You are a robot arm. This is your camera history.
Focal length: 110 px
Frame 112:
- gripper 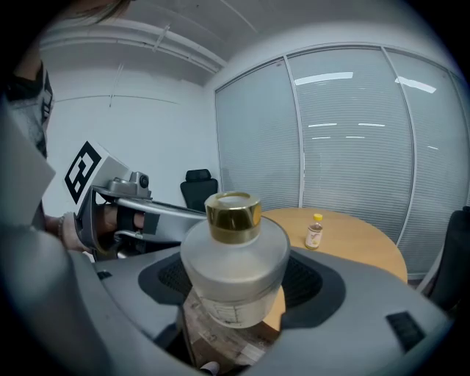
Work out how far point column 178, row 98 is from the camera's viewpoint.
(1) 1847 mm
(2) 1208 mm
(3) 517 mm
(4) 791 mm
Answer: 2
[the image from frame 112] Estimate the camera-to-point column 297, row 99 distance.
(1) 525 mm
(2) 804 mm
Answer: 2
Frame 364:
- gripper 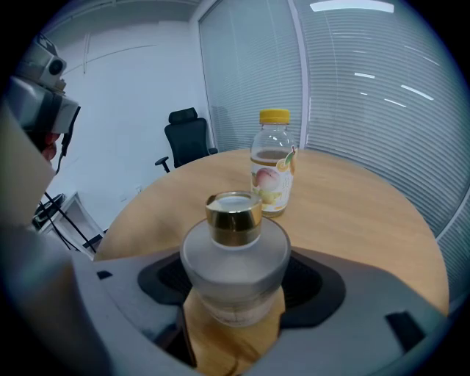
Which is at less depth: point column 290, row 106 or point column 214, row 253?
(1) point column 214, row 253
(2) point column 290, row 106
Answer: 1
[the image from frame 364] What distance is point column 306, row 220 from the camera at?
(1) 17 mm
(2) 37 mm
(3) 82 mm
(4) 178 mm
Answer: 4
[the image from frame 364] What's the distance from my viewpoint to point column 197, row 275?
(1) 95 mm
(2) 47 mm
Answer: 2
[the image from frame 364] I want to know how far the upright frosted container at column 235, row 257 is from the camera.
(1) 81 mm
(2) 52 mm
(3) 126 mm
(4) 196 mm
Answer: 2
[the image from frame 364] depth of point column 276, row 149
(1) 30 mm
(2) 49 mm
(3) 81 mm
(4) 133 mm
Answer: 4
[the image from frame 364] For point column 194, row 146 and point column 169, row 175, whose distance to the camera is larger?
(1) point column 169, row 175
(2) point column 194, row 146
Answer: 2
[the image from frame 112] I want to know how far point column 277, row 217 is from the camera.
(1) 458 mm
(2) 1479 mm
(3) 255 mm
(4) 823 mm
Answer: 4
